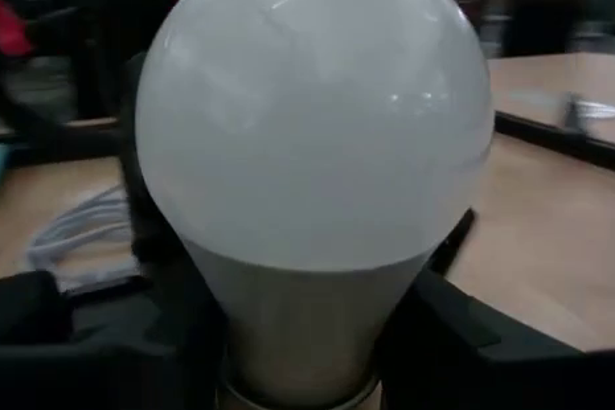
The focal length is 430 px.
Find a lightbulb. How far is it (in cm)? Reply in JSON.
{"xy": [316, 114], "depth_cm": 5.4}
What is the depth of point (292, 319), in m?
0.07
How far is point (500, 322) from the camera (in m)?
0.07
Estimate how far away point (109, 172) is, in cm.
42.7
